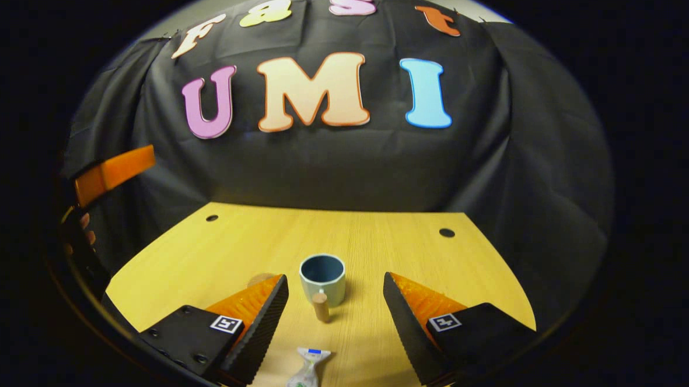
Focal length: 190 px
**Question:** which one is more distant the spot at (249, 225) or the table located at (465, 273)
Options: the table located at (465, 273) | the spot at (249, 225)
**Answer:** the spot at (249, 225)

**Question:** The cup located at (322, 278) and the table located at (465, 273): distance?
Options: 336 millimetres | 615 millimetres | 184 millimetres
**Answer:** 336 millimetres

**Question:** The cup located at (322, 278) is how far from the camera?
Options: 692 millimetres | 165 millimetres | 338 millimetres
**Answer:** 338 millimetres

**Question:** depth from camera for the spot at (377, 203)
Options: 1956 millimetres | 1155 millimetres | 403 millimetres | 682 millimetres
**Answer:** 682 millimetres

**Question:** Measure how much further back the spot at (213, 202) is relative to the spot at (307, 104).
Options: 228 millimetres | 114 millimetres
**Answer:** 228 millimetres

